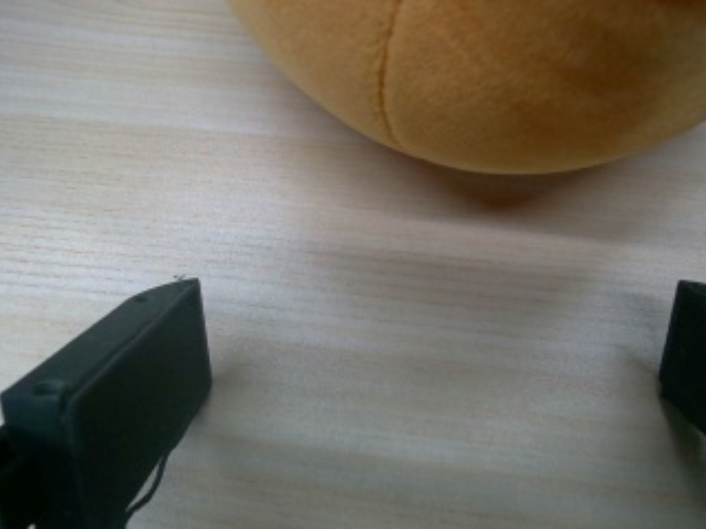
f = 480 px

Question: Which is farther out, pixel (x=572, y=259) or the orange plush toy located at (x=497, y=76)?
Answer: Checking pixel (x=572, y=259) against the orange plush toy located at (x=497, y=76), the farther from the camera turns out to be pixel (x=572, y=259).

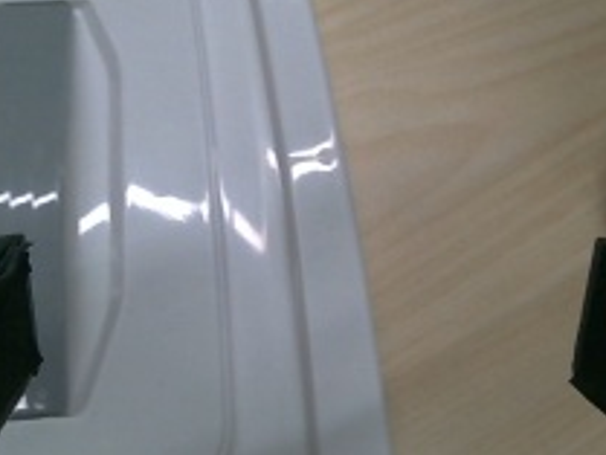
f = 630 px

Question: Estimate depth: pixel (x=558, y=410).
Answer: Pixel (x=558, y=410) has a depth from the camera of 0.168 m.

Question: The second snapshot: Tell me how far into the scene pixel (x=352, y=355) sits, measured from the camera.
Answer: Pixel (x=352, y=355) appears at a camera distance of 0.155 m.

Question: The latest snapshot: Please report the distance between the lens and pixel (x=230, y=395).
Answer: Pixel (x=230, y=395) appears at a camera distance of 0.151 m.

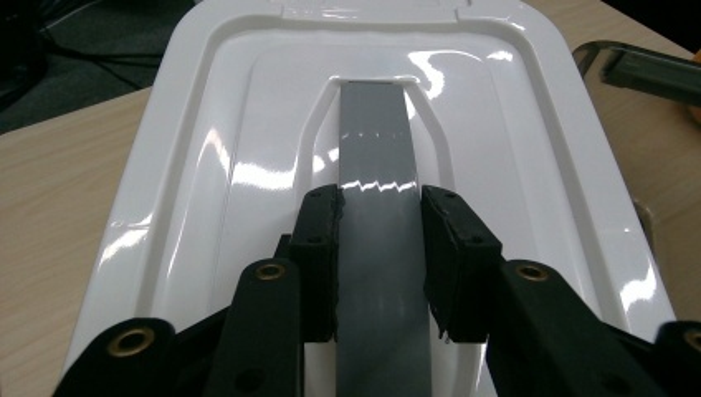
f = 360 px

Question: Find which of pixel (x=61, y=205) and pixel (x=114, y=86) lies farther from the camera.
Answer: Between pixel (x=114, y=86) and pixel (x=61, y=205), the one that lies farther from the camera is pixel (x=114, y=86).

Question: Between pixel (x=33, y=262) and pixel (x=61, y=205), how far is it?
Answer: A string stretched from pixel (x=61, y=205) to pixel (x=33, y=262) would measure 0.054 m.

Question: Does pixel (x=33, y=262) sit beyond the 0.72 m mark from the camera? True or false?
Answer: False

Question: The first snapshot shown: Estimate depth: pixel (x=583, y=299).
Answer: From the look of it, pixel (x=583, y=299) is 0.105 m from the camera.

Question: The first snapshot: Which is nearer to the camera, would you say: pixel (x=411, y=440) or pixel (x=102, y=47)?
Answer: Pixel (x=411, y=440) and pixel (x=102, y=47) differ in depth, and the closer of them is pixel (x=411, y=440).

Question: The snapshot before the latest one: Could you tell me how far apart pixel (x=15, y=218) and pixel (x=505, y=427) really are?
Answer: The straight-line distance between pixel (x=15, y=218) and pixel (x=505, y=427) is 0.135 m.

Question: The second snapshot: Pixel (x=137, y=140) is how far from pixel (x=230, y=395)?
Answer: The distance of pixel (x=230, y=395) from pixel (x=137, y=140) is about 0.076 m.

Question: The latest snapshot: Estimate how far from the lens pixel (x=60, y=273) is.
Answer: Seen from the camera, pixel (x=60, y=273) lies at a depth of 0.288 m.

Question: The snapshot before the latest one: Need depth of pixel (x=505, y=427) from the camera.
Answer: The z-distance from the camera to pixel (x=505, y=427) is 0.164 m.

